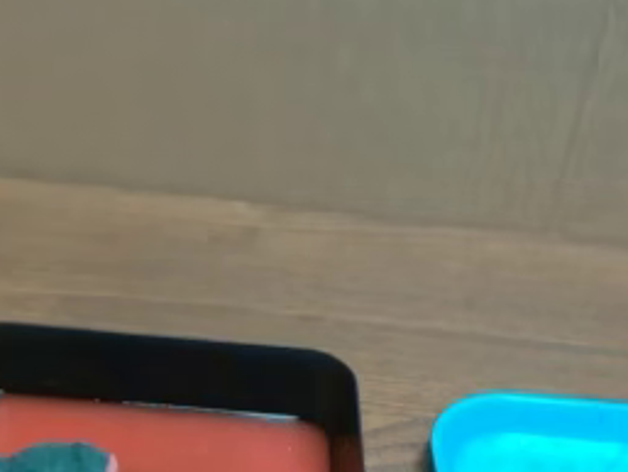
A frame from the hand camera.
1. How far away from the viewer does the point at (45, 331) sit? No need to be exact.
36 cm
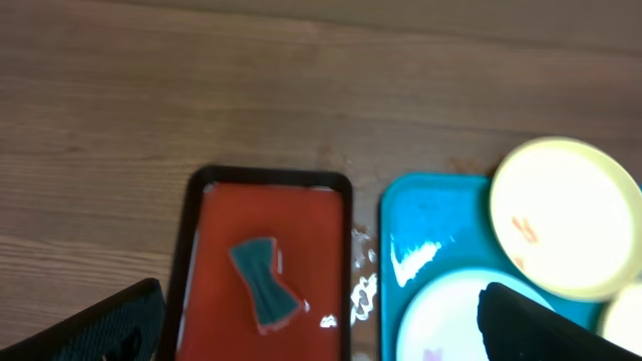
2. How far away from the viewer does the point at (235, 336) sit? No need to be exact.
34 cm
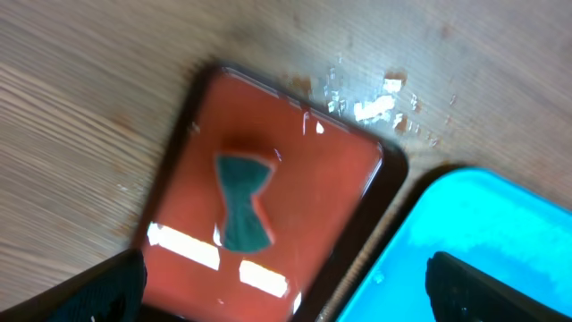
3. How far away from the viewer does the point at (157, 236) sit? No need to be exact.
29 cm
